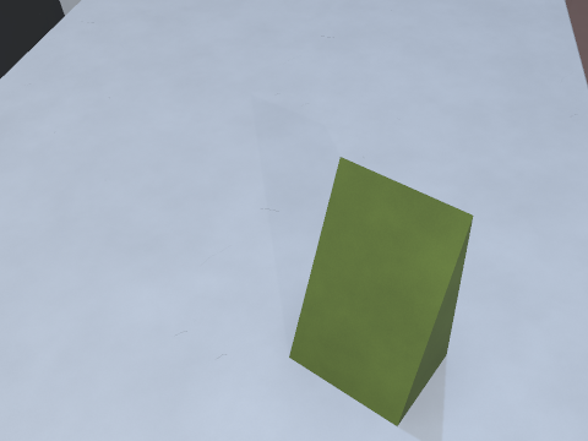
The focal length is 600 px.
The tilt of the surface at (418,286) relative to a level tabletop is 64 deg.
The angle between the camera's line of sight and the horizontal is 44 deg.
